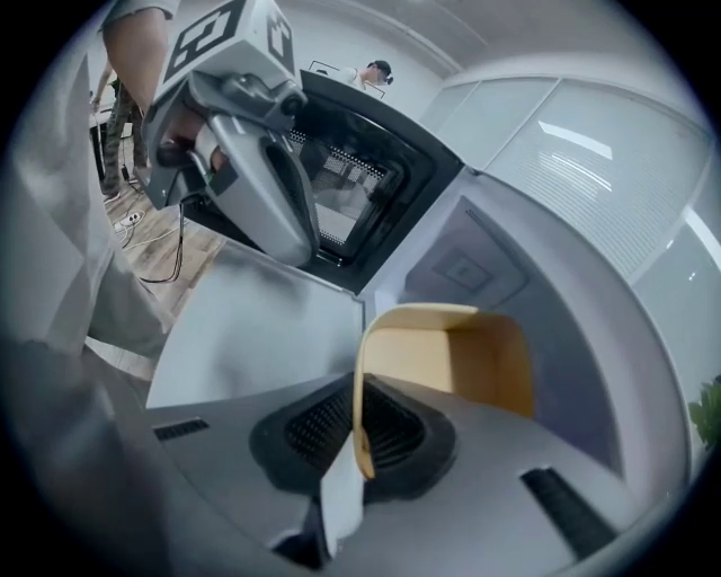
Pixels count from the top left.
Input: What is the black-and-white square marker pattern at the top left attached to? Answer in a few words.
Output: A grey hand-held device
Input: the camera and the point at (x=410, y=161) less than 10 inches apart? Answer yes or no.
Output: yes
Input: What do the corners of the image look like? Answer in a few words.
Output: Black, from the round fisheye view
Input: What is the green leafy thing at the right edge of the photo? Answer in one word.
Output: Plant
